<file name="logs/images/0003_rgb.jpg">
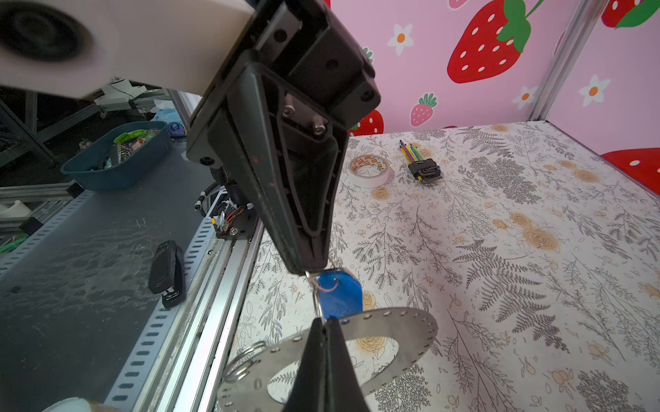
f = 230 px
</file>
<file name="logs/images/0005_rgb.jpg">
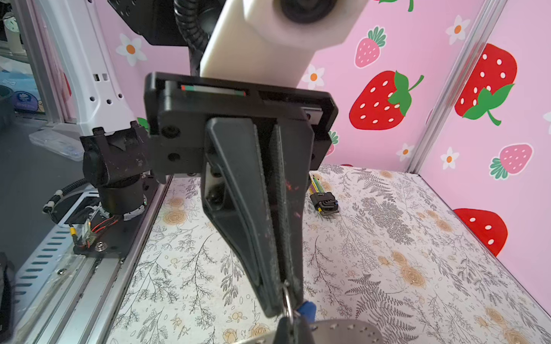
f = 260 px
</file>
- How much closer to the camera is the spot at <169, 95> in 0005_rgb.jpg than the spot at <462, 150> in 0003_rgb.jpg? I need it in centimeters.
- 44.7 centimetres.
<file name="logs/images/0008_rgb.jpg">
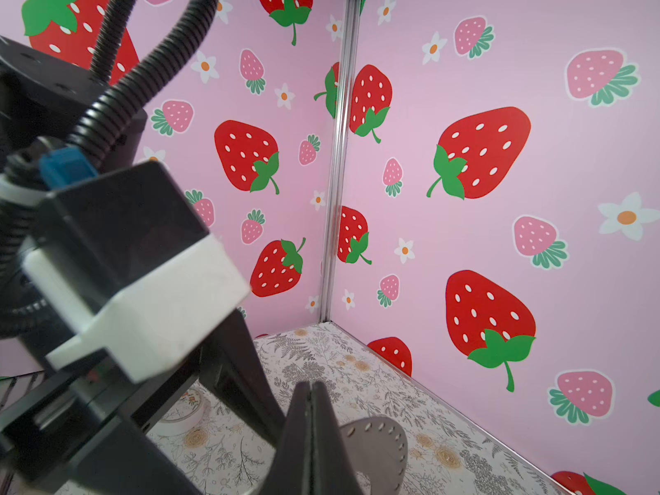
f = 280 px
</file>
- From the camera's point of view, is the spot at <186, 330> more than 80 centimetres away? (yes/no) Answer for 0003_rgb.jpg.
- No.
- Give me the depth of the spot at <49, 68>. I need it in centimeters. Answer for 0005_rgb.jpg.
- 63.7 centimetres.
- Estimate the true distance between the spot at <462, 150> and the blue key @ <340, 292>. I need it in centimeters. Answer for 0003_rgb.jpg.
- 58.1 centimetres.
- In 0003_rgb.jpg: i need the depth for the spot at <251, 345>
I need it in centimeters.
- 30.4 centimetres.
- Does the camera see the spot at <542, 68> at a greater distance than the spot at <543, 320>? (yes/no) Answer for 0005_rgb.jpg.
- Yes.
